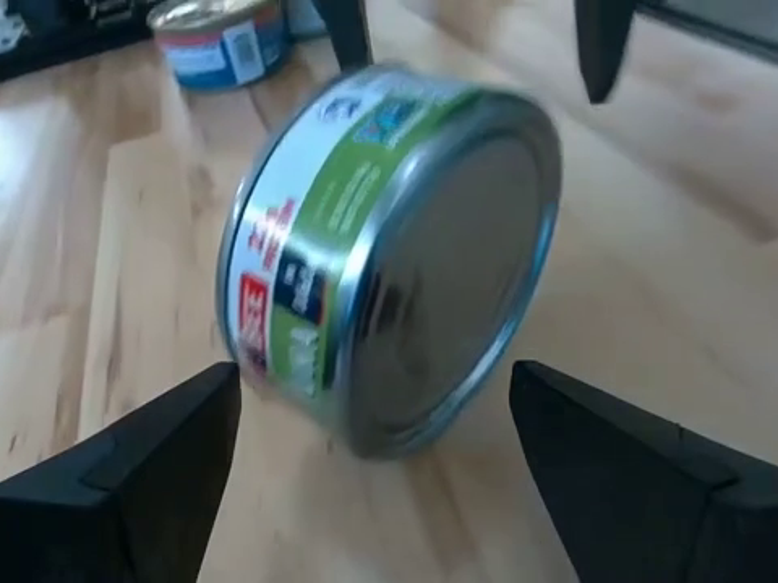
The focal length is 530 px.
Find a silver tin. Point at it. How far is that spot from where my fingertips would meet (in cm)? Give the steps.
Where the fingertips would meet: at (382, 389), depth ≈ 11.0 cm
Silver tin: at (440, 266), depth ≈ 10.1 cm
Forward = object depth - fingertip depth = 10.1 - 11.0 = -0.9 cm
Right of the fingertips ≈ 1.0 cm
Down from the fingertips ≈ -2.5 cm
Distance = √(forward² + right² + down²) = √((-0.9)² + 1.0² + (-2.5)²) = 2.8 cm
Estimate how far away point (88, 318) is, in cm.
20.1
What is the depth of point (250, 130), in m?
0.291
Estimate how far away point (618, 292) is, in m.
0.162
